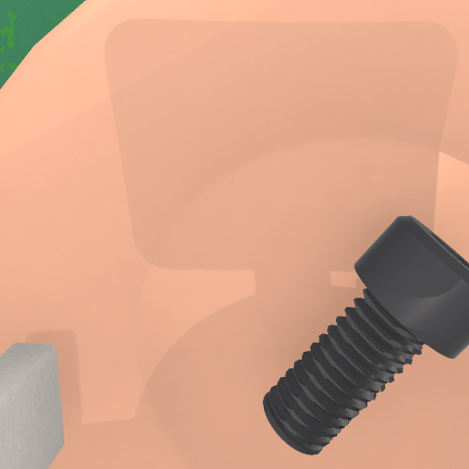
In gripper coordinates, the vertical delta from the gripper's pointing axis to the plate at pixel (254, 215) is 1.4 inches up.
The distance between the camera and the spot at pixel (30, 294) comes out to 4.2 inches.
The gripper is lined up with the spot at pixel (413, 165) once it moves 0.6 inches to the right and 1.8 inches up.
In the gripper frame, the vertical correction needed to align with the bolt is 0.6 inches up.
The planar move that aligns the end effector with the spot at pixel (30, 294) is 2.4 inches to the left and 0.8 inches up.
The spot at pixel (296, 76) is located 2.5 inches from the end effector's fingertips.
